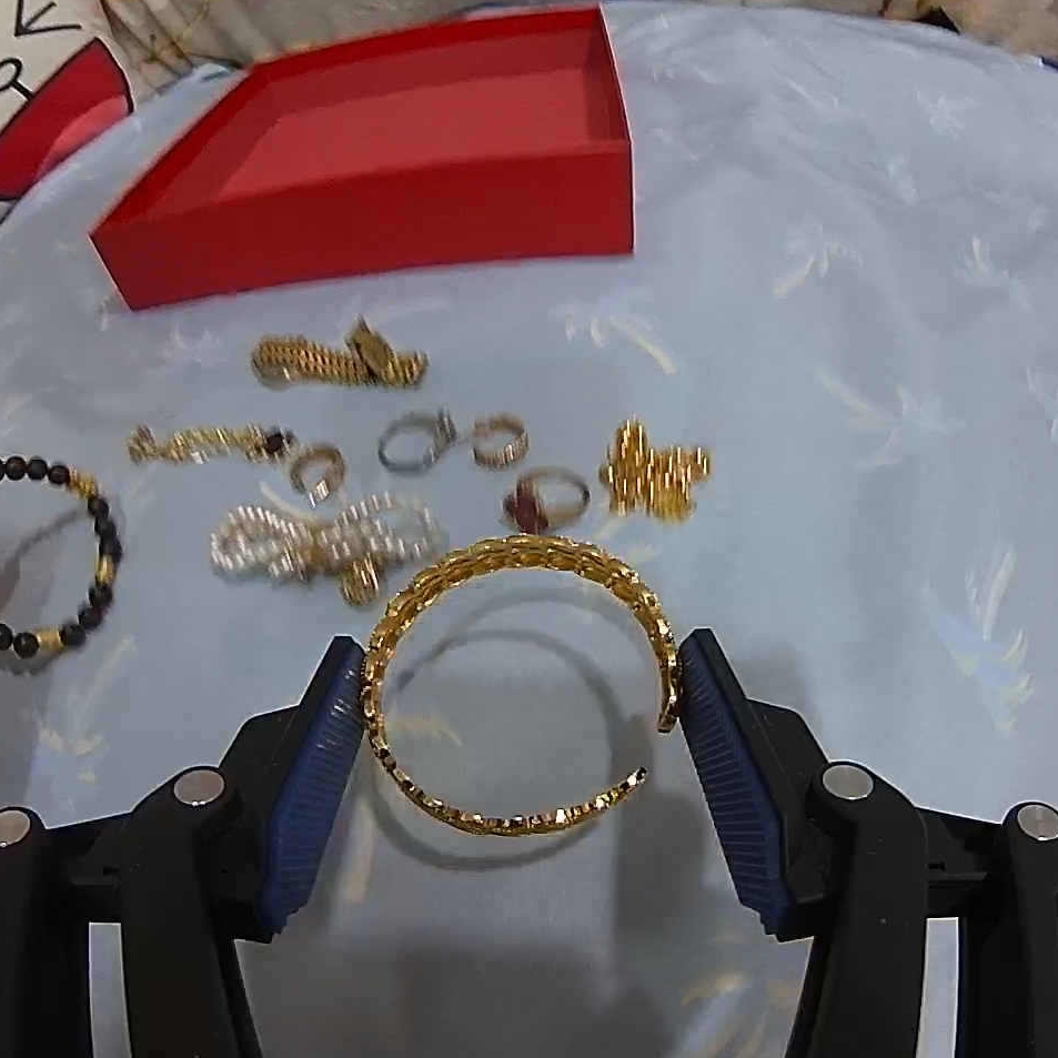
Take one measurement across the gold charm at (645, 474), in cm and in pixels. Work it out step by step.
True span ~ 2.6 cm
Opposite edges: (607, 458), (691, 495)
Apparent span = sqrt((691 - 607)**2 + (495 - 458)**2) = 92 px
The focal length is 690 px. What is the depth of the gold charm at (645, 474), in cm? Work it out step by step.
Depth = focal length * true span / apparent span = 690 * 2.6 / 92 = 19.5 cm
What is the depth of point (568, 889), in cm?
12.4
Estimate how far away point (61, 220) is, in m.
0.41
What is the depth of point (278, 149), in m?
0.39
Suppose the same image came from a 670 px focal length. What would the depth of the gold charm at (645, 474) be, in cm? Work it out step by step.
Depth = focal length * true span / apparent span = 670 * 2.6 / 92 = 18.9 cm
